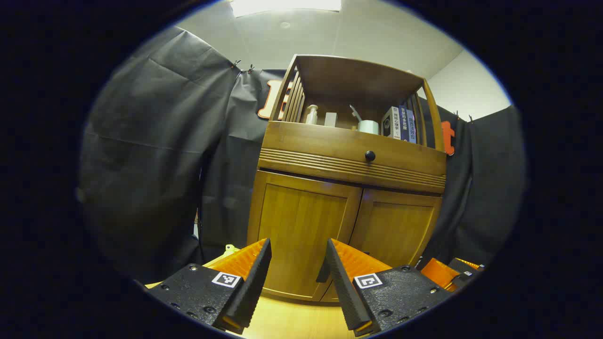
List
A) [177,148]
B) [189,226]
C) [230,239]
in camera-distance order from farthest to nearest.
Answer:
1. [230,239]
2. [189,226]
3. [177,148]

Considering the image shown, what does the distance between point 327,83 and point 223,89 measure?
57.8cm

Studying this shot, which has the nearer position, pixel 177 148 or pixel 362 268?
pixel 362 268

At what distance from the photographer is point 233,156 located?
734 mm

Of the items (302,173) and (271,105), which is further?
(271,105)

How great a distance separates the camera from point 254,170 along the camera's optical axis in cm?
75.0

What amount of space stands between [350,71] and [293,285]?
94.1cm

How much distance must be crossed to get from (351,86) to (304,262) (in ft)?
2.761

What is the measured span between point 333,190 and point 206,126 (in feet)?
2.133

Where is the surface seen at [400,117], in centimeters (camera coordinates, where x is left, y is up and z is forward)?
(-40.8, 25.4, 48.9)

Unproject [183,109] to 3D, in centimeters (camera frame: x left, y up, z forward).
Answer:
(50.4, 29.4, 43.9)

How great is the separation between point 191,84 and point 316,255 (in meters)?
0.891

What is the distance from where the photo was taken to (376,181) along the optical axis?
33.4 cm

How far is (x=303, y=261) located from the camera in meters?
0.335

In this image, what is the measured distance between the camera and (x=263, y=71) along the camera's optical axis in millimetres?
822

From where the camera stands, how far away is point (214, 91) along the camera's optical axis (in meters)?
0.597

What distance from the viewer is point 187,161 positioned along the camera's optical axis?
0.504 meters

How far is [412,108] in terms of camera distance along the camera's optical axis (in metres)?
0.509

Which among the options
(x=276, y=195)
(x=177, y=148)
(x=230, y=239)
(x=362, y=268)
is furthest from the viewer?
(x=230, y=239)

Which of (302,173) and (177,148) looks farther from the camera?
(177,148)

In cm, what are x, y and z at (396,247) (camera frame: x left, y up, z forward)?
(-26.4, -24.5, 30.9)

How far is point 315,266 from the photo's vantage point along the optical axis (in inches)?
13.02

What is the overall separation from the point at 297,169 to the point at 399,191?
275 millimetres
